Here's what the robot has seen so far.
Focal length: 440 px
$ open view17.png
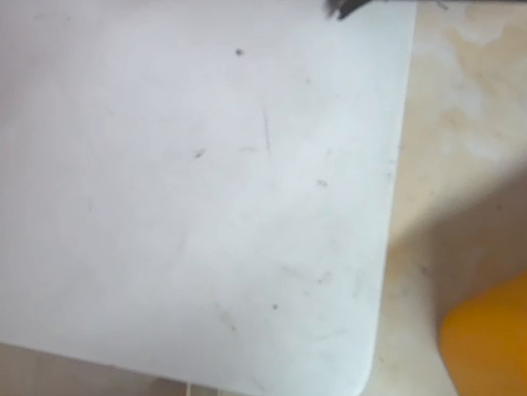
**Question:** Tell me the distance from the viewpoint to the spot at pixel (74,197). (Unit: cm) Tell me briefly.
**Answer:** 8.9 cm.

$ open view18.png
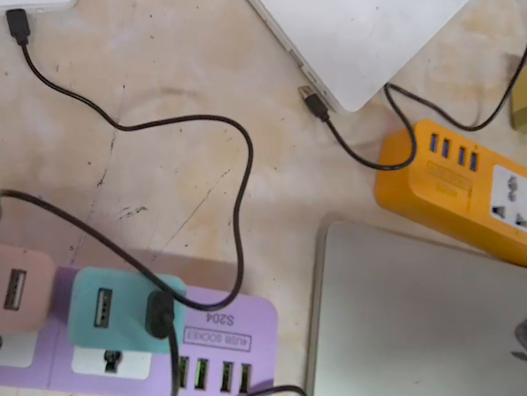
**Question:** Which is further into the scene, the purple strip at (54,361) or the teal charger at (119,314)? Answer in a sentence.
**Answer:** The purple strip is more distant.

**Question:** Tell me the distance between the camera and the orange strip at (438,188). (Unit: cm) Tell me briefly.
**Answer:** About 28.0 cm.

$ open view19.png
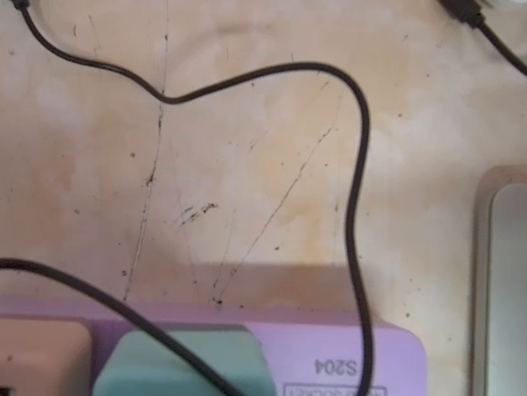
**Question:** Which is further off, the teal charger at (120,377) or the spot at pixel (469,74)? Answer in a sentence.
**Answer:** The spot at pixel (469,74) is deeper.

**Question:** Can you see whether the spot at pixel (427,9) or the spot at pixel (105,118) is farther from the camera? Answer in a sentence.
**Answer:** The spot at pixel (427,9) is the farther one.

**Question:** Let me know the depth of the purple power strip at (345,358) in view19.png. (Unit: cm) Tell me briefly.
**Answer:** Approximately 14.5 cm.

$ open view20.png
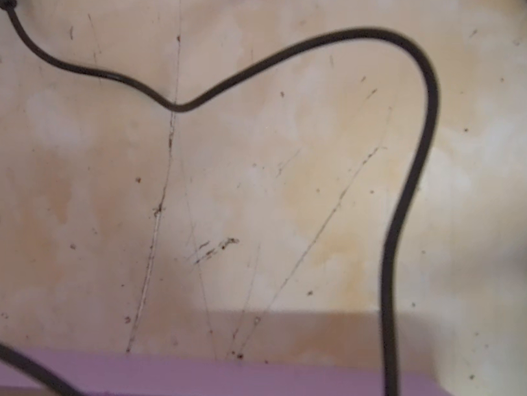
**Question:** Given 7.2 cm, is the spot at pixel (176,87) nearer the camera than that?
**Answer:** No.

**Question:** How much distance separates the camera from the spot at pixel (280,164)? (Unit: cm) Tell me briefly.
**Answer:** About 14.7 cm.

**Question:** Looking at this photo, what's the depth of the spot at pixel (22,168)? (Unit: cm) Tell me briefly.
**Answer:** 13.5 cm.

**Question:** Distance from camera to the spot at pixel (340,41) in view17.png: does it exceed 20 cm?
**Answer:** No.

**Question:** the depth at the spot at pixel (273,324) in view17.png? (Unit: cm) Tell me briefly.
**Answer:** Looks like 9.3 cm.

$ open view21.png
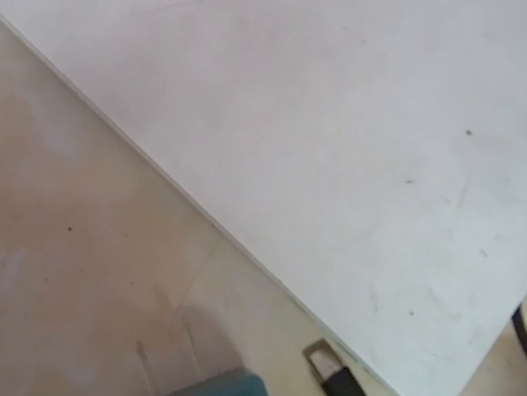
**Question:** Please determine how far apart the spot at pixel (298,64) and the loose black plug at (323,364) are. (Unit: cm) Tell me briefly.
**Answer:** approx 8.3 cm

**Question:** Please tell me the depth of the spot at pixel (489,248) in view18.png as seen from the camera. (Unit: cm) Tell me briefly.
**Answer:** About 31.6 cm from the camera.

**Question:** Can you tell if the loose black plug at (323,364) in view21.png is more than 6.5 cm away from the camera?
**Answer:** Yes.

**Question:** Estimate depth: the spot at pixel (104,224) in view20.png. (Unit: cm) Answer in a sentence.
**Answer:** That's 13.8 cm.

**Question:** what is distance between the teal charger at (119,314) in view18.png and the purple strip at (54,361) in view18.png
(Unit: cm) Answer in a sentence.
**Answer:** They're about 5.3 cm apart.

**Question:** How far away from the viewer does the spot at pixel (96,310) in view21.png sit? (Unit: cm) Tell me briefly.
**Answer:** Depth: 12.2 cm.

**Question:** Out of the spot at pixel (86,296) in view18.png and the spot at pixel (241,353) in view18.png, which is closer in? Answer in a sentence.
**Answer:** I'd say the spot at pixel (86,296) in view18.png.

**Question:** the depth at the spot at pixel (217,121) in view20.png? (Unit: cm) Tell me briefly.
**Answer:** 14.5 cm.

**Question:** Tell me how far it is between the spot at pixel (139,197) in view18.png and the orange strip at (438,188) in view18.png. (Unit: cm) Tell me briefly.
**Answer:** roughly 17.6 cm

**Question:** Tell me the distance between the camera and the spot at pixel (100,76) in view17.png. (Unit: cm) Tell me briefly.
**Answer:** 9.2 cm.

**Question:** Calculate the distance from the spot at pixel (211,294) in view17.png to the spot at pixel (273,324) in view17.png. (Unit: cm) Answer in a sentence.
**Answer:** I get 1.4 cm.

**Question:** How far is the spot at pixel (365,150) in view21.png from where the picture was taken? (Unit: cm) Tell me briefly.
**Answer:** About 13.5 cm.

